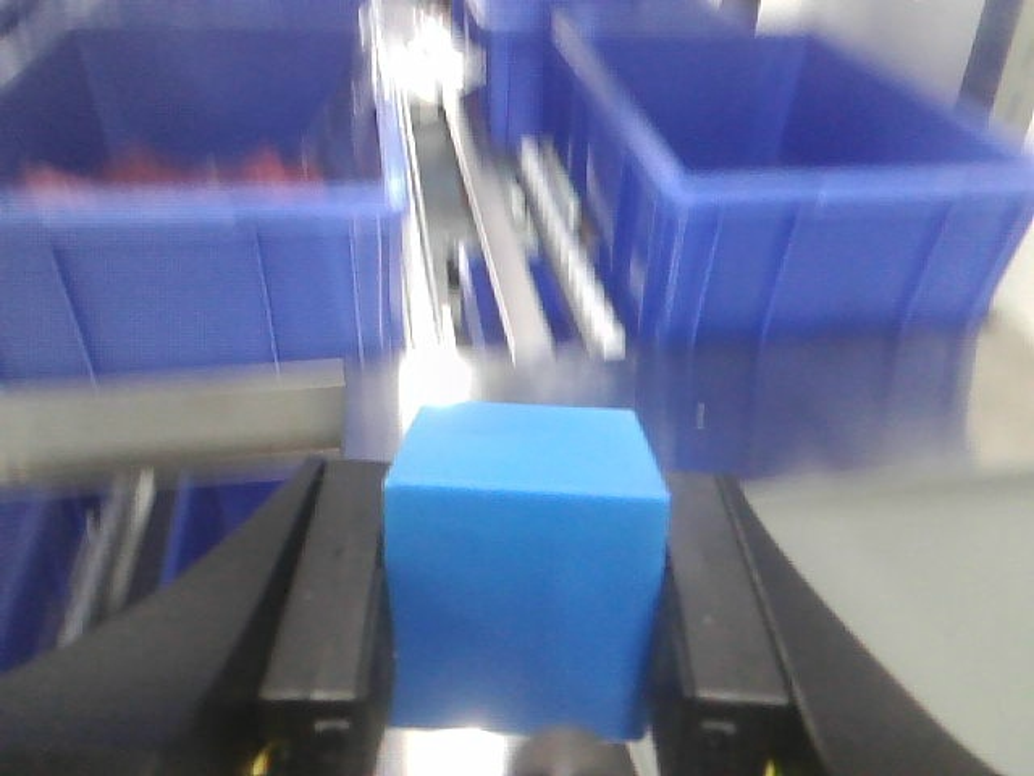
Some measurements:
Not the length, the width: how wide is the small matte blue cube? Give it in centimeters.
around 3.4 cm
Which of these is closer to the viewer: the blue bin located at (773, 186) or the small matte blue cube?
the small matte blue cube
